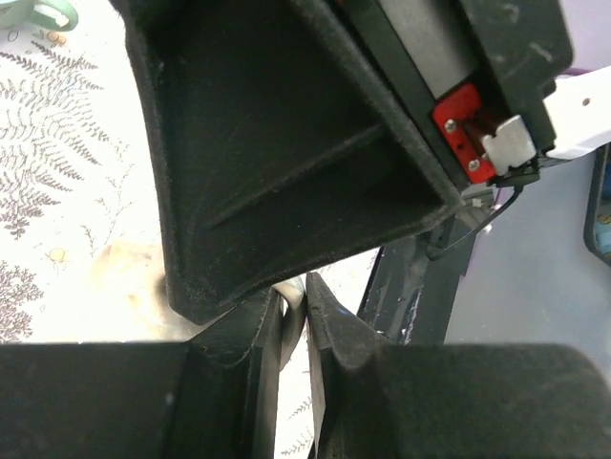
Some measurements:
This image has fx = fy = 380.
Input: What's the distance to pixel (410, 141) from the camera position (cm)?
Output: 6.2 centimeters
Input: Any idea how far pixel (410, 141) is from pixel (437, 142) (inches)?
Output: 0.4 inches
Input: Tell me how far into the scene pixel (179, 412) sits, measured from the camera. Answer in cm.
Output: 3.3 centimeters
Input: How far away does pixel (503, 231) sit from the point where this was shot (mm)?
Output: 516 millimeters
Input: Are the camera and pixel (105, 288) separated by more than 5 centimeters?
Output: Yes
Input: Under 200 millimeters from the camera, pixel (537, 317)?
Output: No
